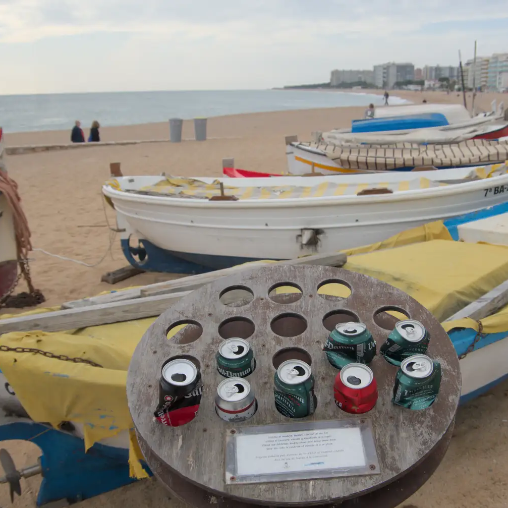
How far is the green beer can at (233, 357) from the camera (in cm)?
182.1
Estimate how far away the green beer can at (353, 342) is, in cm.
184.5
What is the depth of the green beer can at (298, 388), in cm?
168.3
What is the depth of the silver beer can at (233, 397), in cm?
170.0
